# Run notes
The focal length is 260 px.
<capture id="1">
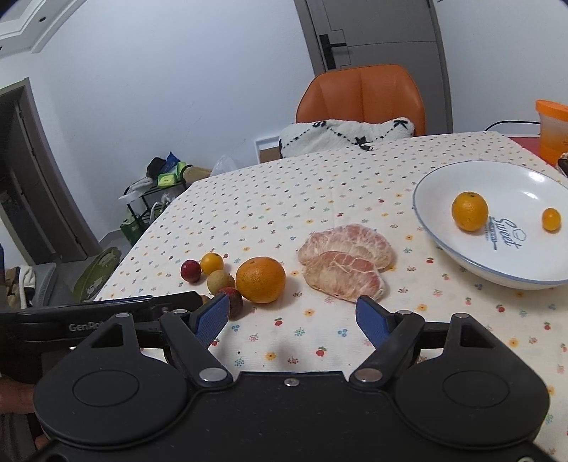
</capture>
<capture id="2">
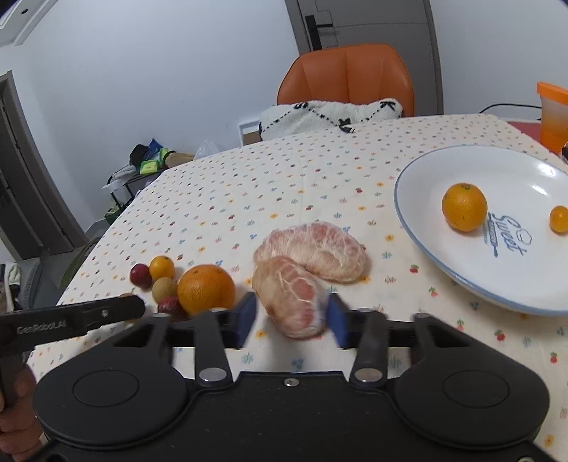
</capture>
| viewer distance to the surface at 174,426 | 0.04 m |
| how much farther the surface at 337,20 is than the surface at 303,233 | 0.95 m |
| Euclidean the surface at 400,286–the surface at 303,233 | 0.08 m |
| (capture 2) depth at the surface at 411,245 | 0.19 m |
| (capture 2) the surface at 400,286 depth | 0.17 m |
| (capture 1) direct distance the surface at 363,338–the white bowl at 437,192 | 0.18 m |
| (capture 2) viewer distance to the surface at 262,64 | 1.38 m |
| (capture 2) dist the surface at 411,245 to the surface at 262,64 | 1.61 m |
